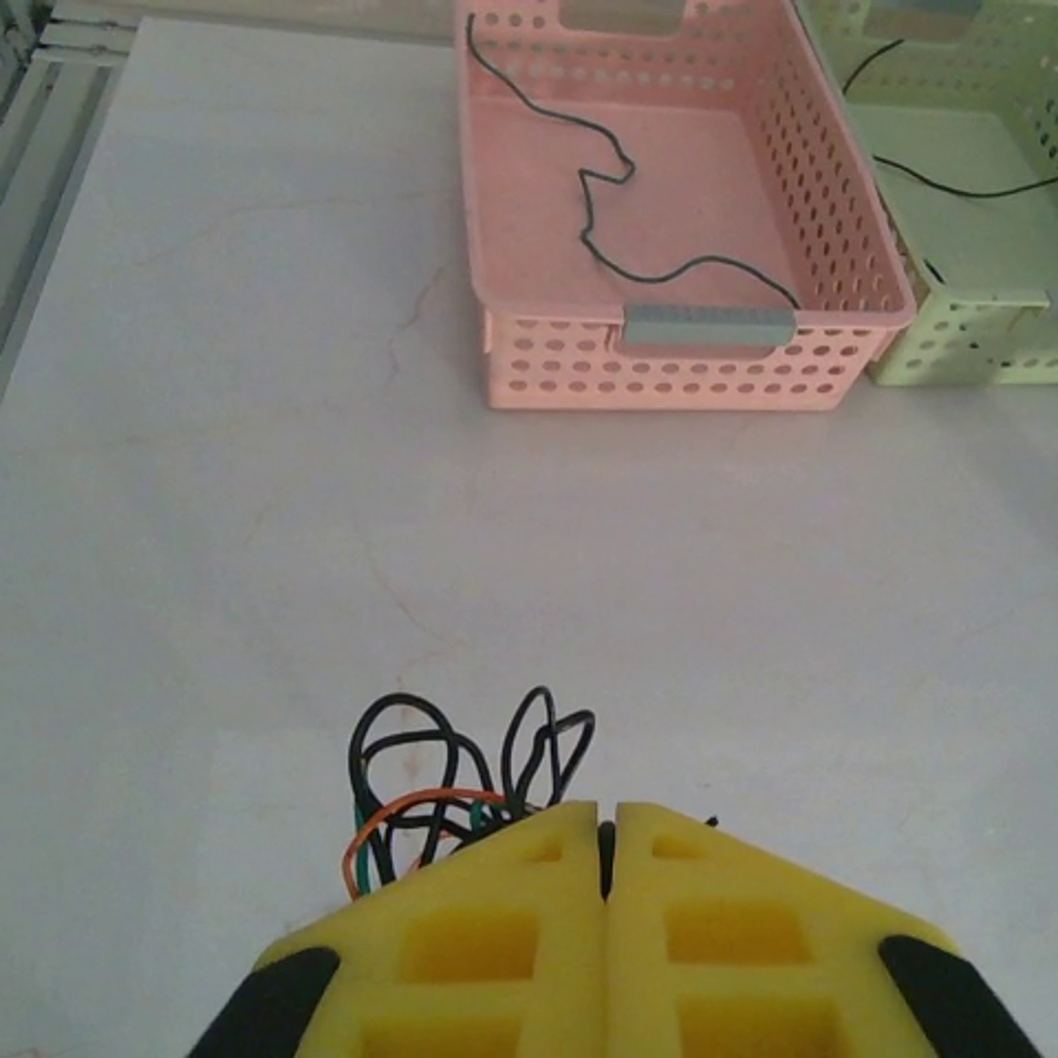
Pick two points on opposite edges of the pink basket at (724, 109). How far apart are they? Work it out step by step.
Real span ≈ 23.3 cm
Opposite edges: (468, 204), (878, 204)
Apparent span = 878 − 468 = 410 px
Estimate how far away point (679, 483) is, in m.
0.436
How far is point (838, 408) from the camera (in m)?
0.476
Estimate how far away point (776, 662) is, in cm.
39.2
